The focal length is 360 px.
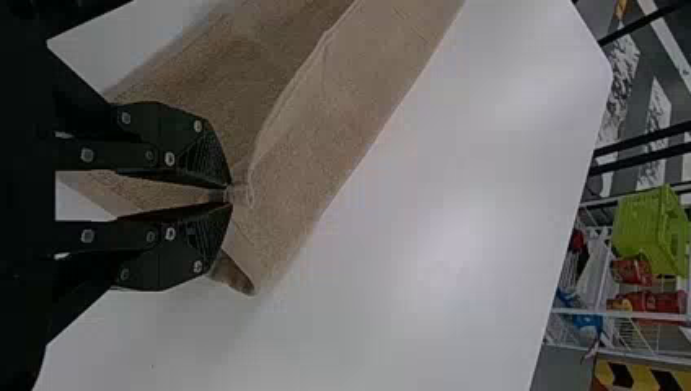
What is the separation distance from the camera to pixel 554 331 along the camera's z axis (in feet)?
5.35

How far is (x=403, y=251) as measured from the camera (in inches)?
15.38

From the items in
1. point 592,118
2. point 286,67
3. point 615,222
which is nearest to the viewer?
point 286,67

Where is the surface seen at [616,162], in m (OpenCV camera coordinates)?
(1.676, -0.201, 2.208)

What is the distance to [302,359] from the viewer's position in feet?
1.00

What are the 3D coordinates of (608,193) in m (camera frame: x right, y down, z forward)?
(1.849, -0.007, 2.513)

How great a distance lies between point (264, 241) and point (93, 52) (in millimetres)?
199

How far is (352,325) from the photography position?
0.34m

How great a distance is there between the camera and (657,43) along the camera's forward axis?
13.124 ft

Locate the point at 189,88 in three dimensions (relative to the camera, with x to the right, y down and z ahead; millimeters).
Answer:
(-139, -91, 304)

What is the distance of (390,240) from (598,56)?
0.79m

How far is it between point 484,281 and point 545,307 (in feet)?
0.43

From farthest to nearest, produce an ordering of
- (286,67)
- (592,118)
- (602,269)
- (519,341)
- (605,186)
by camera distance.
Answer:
(605,186) > (602,269) > (592,118) > (519,341) > (286,67)

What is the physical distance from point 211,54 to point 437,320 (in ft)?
1.18

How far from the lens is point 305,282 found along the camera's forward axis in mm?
323

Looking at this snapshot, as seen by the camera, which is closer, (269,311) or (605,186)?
(269,311)

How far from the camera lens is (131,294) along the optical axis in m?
0.25

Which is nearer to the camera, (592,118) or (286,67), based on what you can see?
(286,67)

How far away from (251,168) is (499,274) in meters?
0.35

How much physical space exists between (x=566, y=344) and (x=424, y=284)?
5.374ft

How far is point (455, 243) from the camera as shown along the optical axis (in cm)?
43.6

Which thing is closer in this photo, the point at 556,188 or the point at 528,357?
the point at 528,357

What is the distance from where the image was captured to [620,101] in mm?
3040
